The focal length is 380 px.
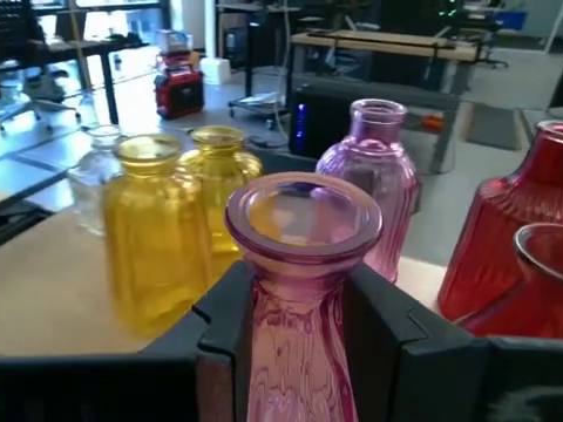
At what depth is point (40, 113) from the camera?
3299mm

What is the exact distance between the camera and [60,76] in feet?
11.08

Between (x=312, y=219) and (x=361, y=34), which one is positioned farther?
(x=361, y=34)

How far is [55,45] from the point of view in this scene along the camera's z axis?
219.7 cm

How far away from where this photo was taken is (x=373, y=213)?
9.4 cm

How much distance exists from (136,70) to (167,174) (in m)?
4.48

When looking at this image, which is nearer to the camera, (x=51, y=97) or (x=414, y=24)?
(x=414, y=24)

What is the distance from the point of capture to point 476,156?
3134mm

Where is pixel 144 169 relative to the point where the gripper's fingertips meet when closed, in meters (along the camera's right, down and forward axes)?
(-0.072, -0.039, 0.075)

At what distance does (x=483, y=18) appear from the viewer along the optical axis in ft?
8.48

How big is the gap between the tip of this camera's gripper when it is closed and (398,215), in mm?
128

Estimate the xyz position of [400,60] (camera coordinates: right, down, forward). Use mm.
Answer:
(983, -1252, 3212)

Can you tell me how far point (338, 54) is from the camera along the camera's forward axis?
138.92 inches

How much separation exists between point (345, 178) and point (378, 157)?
0.82 inches

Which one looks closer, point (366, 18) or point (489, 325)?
point (489, 325)

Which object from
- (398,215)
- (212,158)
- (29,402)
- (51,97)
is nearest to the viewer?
(29,402)

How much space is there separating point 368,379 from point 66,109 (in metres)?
3.99

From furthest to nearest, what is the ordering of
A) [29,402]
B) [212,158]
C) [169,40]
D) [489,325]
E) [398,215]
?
[169,40]
[212,158]
[398,215]
[489,325]
[29,402]

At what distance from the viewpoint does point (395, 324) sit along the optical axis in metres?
0.07

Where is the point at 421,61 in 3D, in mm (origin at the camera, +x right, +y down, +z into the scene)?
(1123, -1204, 3123)

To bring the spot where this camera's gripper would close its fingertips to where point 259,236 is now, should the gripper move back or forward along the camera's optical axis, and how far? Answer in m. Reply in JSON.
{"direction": "back", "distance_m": 0.024}

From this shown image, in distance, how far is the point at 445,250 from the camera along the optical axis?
2.04 meters

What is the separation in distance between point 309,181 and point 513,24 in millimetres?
6310

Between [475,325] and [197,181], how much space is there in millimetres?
158

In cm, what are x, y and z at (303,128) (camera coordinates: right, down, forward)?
(16.3, -63.8, 295.5)

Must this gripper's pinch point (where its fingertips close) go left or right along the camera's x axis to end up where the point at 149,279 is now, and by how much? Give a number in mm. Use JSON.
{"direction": "left", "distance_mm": 76}

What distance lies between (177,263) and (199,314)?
0.14m
